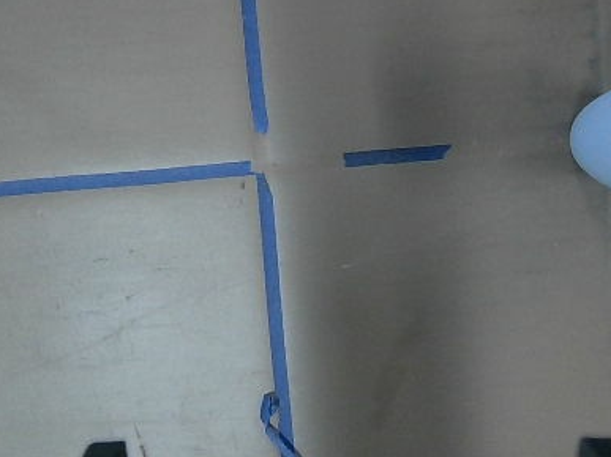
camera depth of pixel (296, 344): 519 mm.
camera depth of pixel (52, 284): 510 mm.
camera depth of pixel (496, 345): 521 mm.
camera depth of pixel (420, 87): 494 mm.
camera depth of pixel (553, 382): 526 mm.
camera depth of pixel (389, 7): 486 mm.
